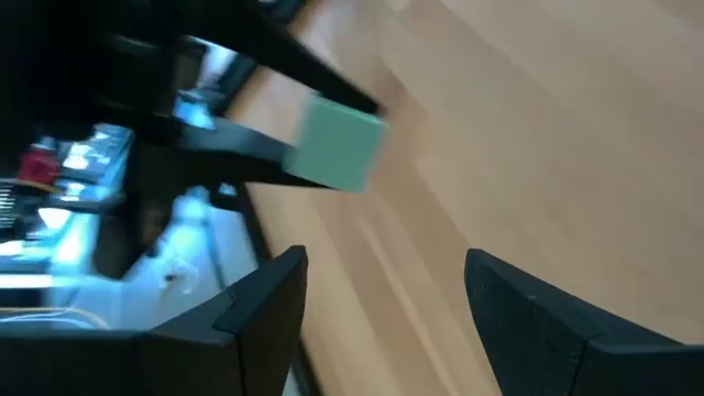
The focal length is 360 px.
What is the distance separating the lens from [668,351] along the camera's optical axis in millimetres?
44

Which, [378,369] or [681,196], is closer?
[681,196]

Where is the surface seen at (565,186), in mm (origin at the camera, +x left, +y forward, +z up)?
(-175, 293, 13)

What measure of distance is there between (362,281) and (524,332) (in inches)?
13.68

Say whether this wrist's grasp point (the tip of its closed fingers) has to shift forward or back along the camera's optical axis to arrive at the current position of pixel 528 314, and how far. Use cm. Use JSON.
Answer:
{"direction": "back", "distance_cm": 3.7}

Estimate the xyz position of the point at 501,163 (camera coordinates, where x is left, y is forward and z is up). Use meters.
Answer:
(-0.138, 0.335, 0.036)

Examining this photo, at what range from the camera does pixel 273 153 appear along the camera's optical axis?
16.6 centimetres

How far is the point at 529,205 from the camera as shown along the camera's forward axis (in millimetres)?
309

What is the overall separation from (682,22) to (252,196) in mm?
548

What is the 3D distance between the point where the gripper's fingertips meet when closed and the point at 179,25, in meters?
0.125

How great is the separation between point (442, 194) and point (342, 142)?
239 mm

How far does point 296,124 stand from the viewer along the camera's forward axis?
1.829ft

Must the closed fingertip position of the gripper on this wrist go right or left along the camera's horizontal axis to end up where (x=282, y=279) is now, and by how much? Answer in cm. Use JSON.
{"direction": "left", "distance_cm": 2.6}

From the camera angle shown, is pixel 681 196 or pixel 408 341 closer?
pixel 681 196

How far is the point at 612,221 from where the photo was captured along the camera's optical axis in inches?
10.47

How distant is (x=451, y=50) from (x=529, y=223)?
8.55 inches

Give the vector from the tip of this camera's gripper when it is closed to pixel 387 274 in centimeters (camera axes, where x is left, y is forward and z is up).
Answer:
(-2.6, 28.4, -6.1)

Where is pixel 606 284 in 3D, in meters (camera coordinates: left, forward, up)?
(-0.185, 0.259, -0.061)

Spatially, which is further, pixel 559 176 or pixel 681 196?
pixel 559 176

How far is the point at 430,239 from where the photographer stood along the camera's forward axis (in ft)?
1.204

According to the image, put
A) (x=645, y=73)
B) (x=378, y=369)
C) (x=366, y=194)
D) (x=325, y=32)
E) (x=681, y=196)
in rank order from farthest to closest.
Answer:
(x=325, y=32), (x=366, y=194), (x=378, y=369), (x=645, y=73), (x=681, y=196)

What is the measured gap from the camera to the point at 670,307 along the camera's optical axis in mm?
234

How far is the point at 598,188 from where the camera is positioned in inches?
10.89

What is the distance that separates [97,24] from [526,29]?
0.357 meters

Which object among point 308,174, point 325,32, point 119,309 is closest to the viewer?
point 308,174

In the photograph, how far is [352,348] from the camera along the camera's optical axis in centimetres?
40.2

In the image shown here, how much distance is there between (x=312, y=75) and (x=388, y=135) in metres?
0.294
